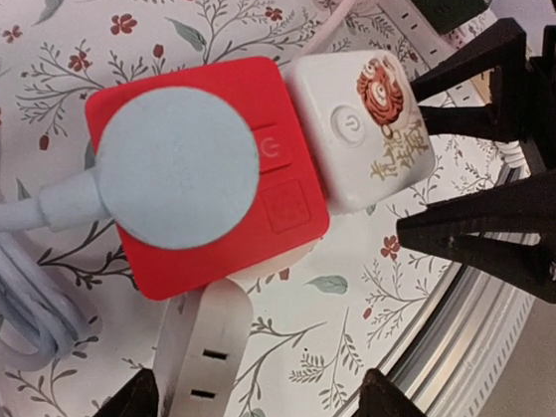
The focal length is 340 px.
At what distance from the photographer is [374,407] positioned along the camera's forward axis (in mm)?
80

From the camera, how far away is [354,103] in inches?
4.41

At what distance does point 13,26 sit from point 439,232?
9.37 inches

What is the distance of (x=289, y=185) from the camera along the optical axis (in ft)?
0.32

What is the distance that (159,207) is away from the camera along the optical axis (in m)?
0.07

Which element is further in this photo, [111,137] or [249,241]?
[249,241]

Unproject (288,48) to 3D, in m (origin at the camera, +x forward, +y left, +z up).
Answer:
(0.215, -0.008, 0.110)

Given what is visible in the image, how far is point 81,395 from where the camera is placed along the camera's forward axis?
133mm

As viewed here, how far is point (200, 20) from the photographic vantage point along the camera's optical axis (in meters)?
0.19

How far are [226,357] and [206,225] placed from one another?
4.2cm

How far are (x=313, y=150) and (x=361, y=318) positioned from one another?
14.6cm

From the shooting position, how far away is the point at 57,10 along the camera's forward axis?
0.15 metres

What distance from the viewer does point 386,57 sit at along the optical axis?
4.82 inches

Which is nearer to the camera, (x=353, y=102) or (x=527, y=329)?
(x=353, y=102)

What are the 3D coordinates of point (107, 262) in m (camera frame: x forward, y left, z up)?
(0.150, 0.083, -0.026)

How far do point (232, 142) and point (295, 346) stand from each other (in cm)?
15.0

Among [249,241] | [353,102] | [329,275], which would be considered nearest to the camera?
[249,241]

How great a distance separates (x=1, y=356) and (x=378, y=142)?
0.642ft

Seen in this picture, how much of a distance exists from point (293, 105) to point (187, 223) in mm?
57

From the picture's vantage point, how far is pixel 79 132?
0.15 metres

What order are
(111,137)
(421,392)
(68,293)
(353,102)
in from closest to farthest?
(111,137)
(353,102)
(68,293)
(421,392)

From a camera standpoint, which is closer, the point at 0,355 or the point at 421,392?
the point at 0,355

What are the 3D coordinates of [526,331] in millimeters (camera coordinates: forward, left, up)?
(324, -310, -149)
